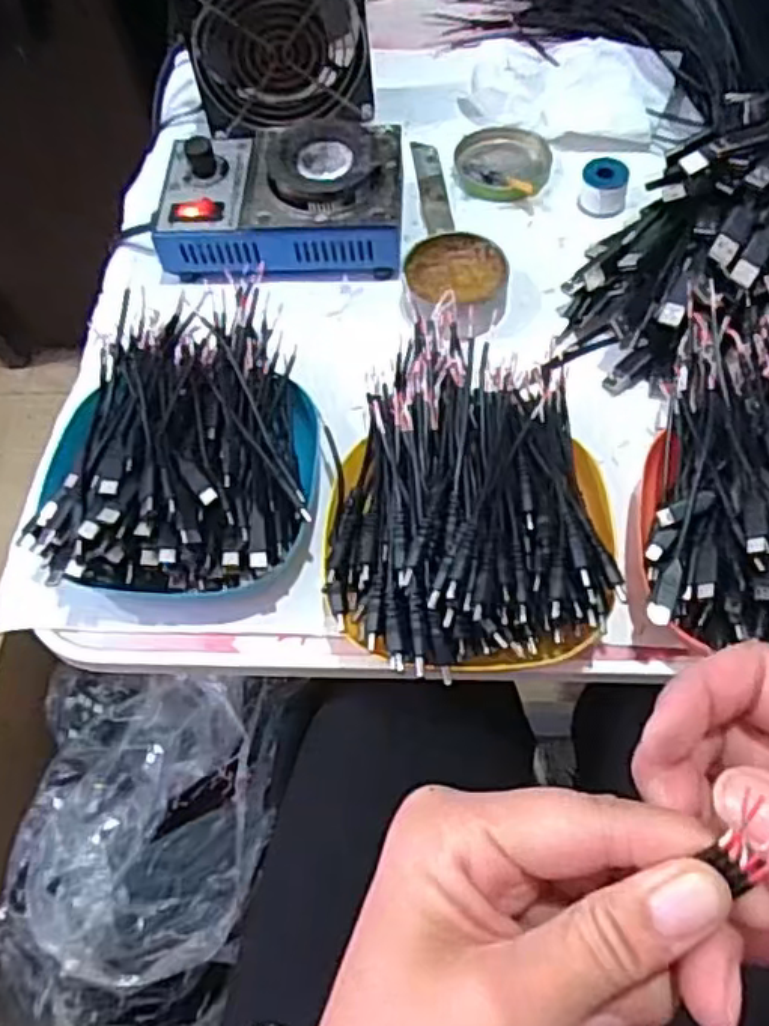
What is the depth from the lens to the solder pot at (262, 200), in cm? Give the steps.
Edge pixels: (159, 202), (401, 199)
True span across the view ≈ 15.4 cm
Span in pixels = √((401 - 159)² + (202 - 199)²) = 242 px
Focal length ≈ 870 px
Distance from the camera = focal length × true span / span in pixels = 870 × 15.4 / 242 = 55.4 cm
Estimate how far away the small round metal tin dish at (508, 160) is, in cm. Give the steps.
Edge pixels: (453, 163), (552, 163)
True span across the view ≈ 6.9 cm
Span in pixels = 552 - 453 = 99 px
Distance from the camera = focal length × true span / span in pixels = 870 × 6.9 / 99 = 60.6 cm
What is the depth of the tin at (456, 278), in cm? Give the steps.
Edge pixels: (403, 278), (509, 278)
True span across the view ≈ 6.5 cm
Span in pixels = 509 - 403 = 106 px
Distance from the camera = focal length × true span / span in pixels = 870 × 6.5 / 106 = 53.3 cm
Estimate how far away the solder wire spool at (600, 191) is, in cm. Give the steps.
Edge pixels: (603, 156), (603, 218)
True span across the view ≈ 4.1 cm
Span in pixels = 218 - 156 = 62 px
Distance from the camera = focal length × true span / span in pixels = 870 × 4.1 / 62 = 57.5 cm
